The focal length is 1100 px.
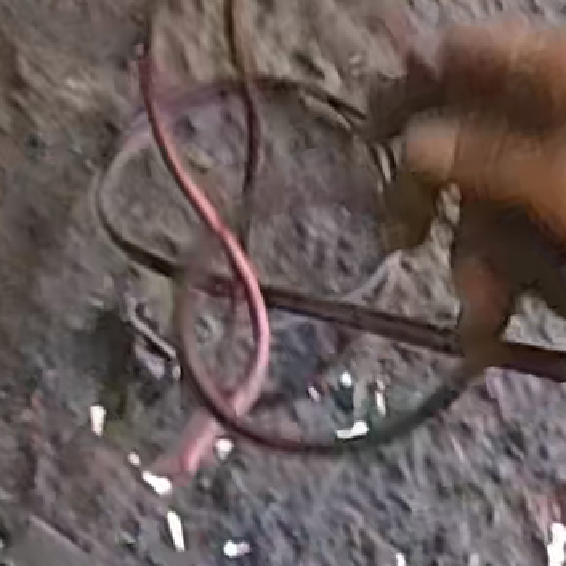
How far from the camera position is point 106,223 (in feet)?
2.511

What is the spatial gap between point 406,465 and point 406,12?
33.5 centimetres

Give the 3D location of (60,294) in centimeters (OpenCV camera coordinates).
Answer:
(-15.3, 0.8, 75.5)

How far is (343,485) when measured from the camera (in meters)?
0.741

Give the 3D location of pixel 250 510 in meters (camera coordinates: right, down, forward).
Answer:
(-0.021, 0.147, 0.732)

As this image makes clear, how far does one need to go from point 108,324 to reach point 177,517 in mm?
134

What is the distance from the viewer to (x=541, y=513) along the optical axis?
75.1 cm

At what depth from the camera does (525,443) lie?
76.2 cm

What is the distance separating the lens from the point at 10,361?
745mm

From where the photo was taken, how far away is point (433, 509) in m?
0.744

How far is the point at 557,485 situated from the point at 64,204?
383 millimetres

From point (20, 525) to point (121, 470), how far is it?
0.072 m

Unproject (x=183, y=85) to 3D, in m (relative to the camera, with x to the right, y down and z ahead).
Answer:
(-0.072, -0.143, 0.788)

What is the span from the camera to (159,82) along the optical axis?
784 mm

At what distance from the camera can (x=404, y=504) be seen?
0.743m

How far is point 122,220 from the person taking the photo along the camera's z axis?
2.507ft

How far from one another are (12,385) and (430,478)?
0.285m
